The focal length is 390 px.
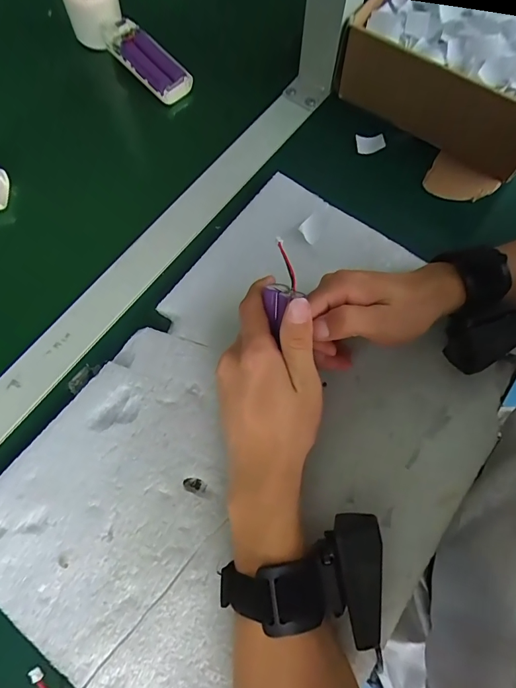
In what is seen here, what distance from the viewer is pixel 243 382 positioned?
24.3 centimetres

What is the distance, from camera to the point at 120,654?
255 mm

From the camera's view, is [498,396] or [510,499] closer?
[510,499]

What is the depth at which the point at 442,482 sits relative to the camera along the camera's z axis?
291 mm

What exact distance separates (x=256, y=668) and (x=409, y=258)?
0.32 meters

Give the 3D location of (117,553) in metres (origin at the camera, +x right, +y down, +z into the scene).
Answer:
(-0.098, 0.146, 0.274)

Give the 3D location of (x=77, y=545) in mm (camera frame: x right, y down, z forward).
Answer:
(-126, 141, 274)

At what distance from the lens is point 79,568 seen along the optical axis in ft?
0.89

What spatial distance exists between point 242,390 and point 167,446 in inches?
3.72

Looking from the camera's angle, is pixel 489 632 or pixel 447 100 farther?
pixel 447 100

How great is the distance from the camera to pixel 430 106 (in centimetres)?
37.1

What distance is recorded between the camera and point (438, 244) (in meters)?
0.44

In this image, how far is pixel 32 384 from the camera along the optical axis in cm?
32.3

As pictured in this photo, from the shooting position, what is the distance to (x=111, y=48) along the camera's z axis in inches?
16.46

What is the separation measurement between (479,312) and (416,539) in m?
0.17

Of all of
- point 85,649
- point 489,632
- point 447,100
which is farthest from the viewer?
point 447,100

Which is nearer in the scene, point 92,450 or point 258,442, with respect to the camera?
point 258,442

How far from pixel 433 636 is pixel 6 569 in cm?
30.6

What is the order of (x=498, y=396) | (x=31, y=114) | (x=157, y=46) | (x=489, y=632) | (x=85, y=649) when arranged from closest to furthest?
1. (x=489, y=632)
2. (x=85, y=649)
3. (x=498, y=396)
4. (x=157, y=46)
5. (x=31, y=114)

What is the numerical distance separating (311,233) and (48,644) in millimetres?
360

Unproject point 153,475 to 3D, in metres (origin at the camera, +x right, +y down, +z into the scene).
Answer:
(-0.077, 0.098, 0.292)

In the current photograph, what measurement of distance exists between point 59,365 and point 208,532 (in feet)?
0.60

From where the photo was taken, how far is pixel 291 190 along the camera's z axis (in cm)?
35.9
